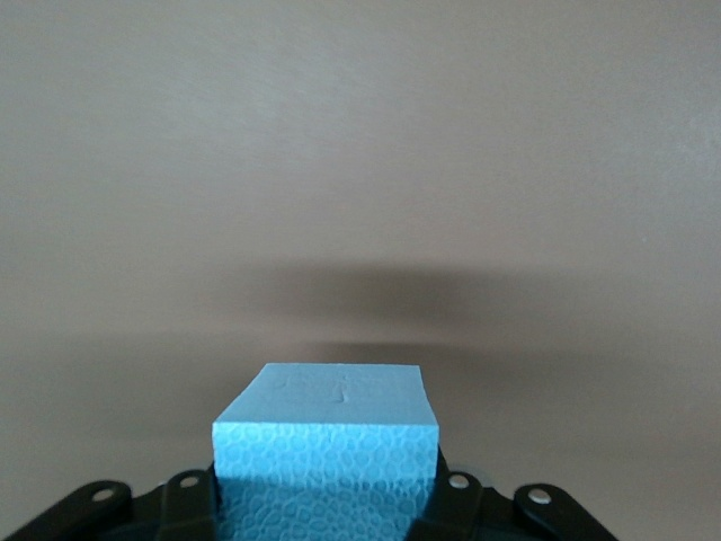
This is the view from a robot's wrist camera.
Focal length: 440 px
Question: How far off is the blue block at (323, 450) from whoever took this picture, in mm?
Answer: Roughly 113 mm from the viewpoint.

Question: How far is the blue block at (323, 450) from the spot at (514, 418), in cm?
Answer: It's about 19.7 cm.

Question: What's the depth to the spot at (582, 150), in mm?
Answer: Approximately 242 mm.

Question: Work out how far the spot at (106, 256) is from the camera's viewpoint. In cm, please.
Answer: It's about 24.2 cm away.

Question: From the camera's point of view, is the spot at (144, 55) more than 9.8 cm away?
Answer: yes

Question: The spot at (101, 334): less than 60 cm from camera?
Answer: yes

